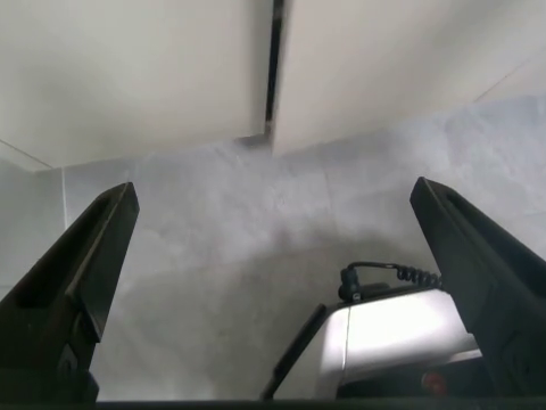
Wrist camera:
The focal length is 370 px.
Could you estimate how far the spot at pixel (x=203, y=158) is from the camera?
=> 76.1 cm
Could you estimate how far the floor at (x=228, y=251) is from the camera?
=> 74.5 cm
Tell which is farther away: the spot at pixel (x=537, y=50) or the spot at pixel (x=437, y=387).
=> the spot at pixel (x=537, y=50)
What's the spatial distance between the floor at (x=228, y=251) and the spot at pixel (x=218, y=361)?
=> 21.3 cm
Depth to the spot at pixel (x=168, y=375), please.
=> 69.4 cm
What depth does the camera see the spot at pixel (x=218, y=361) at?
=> 70.6 cm
